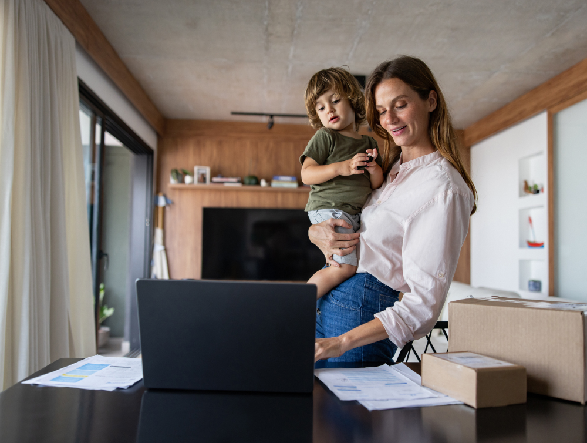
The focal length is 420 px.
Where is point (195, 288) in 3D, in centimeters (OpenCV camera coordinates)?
(-17, 11, 70)

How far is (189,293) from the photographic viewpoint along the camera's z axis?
2.31ft

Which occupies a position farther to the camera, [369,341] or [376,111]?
[376,111]

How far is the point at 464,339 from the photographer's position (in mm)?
885

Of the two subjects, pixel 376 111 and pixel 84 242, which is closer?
pixel 376 111

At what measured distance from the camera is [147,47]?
318 centimetres

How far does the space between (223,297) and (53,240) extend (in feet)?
6.24

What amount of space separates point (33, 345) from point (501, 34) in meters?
3.40

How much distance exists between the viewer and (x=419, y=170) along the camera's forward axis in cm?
114

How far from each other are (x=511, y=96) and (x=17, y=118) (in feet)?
13.5

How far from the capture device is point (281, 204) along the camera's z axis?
5090 millimetres

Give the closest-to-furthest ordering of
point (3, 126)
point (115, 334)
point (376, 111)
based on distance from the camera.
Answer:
point (376, 111), point (3, 126), point (115, 334)

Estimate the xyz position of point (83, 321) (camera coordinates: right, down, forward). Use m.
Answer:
(-1.30, 0.61, 2.57)

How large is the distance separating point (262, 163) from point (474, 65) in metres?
2.60

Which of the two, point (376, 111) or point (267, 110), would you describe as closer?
point (376, 111)

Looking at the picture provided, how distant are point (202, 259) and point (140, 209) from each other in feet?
2.99

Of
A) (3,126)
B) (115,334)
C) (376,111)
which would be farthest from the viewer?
(115,334)

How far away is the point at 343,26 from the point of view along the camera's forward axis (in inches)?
111

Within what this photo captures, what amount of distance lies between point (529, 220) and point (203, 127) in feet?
12.2

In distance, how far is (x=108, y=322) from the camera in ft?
15.1

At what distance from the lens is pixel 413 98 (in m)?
1.17

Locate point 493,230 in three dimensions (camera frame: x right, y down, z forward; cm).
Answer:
(220, 9, 458)

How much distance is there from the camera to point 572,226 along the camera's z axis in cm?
335
